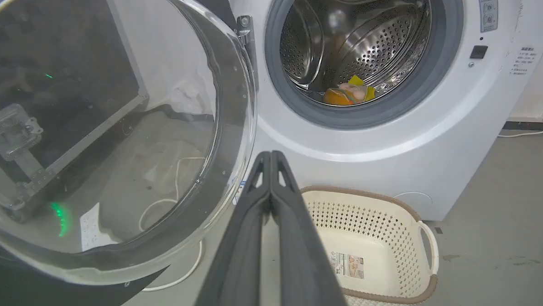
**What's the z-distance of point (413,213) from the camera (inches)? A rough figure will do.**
20 inches

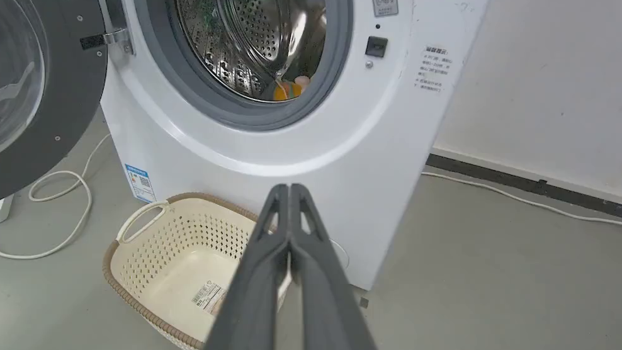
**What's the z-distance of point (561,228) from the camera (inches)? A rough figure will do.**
34 inches

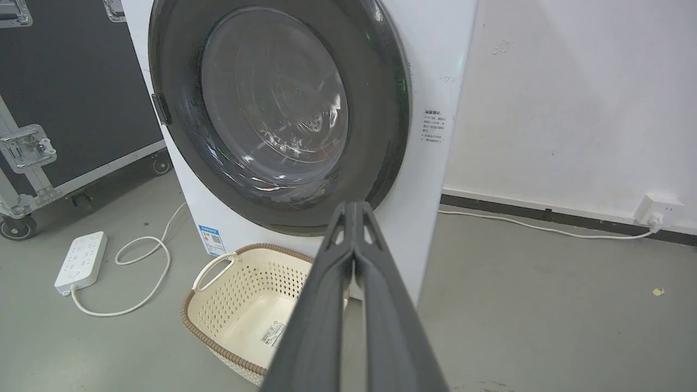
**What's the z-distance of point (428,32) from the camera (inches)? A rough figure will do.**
13 inches

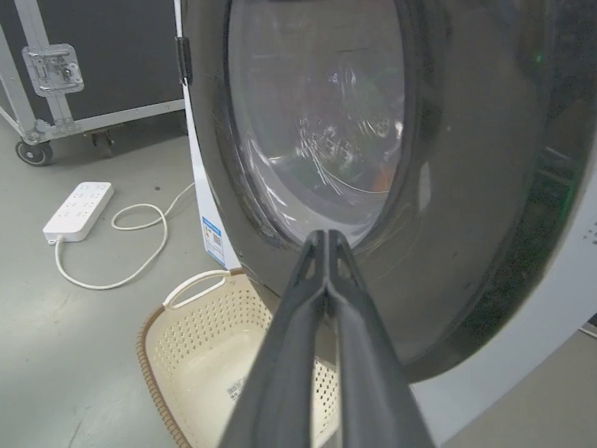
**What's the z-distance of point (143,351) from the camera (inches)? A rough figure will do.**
17 inches

